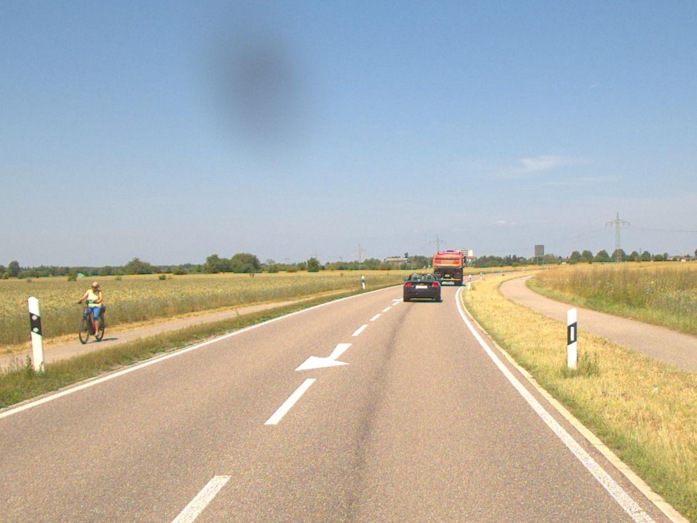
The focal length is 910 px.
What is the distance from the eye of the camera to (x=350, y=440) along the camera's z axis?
8.13 metres

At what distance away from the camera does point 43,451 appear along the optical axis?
7.75 meters

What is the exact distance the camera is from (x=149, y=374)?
43.0 feet

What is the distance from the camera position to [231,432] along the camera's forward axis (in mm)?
8560

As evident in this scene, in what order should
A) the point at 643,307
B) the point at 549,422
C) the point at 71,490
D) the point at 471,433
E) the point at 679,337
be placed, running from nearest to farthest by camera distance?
the point at 71,490, the point at 471,433, the point at 549,422, the point at 679,337, the point at 643,307

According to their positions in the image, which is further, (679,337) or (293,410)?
(679,337)

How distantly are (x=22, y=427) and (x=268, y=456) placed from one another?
273cm

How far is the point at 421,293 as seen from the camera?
135ft

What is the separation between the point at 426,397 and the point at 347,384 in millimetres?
1596

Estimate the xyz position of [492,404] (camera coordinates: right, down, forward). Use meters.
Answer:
(1.65, 1.56, 10.35)

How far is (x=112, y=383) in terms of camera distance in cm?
1211

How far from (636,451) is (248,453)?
3.22 meters

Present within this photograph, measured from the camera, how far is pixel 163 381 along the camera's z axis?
486 inches

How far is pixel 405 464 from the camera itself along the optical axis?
23.6 feet

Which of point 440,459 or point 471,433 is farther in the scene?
point 471,433

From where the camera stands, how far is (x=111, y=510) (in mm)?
5826

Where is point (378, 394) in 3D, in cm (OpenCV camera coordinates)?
(36, 155, 1110)

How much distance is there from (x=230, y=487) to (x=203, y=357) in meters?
9.28

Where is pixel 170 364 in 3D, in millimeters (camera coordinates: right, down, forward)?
(-2791, 1541, 14575)

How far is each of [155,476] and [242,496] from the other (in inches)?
38.4

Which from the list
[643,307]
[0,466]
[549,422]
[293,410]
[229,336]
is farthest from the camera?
[643,307]

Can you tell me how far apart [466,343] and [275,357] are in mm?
4838

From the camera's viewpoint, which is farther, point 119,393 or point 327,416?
point 119,393
